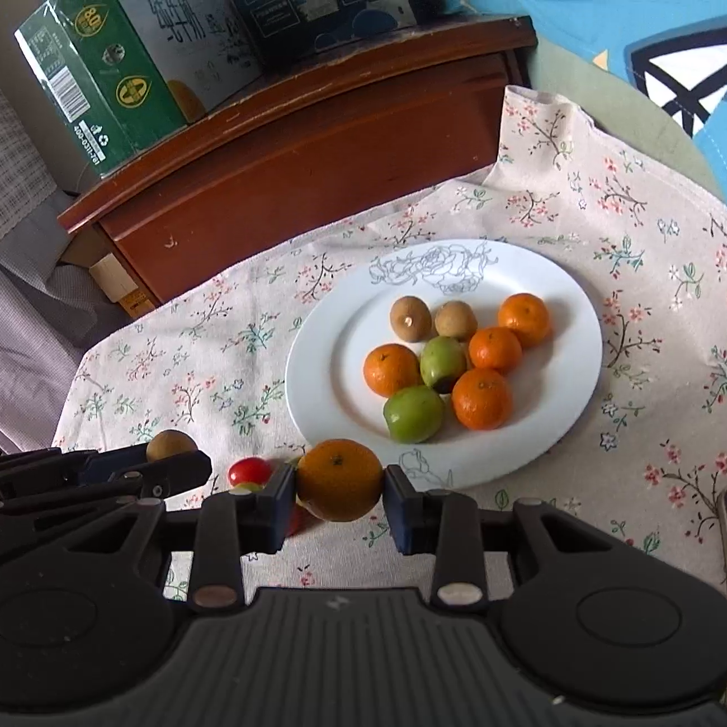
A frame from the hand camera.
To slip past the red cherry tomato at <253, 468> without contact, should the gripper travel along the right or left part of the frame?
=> right
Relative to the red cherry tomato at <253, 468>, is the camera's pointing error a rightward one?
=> yes
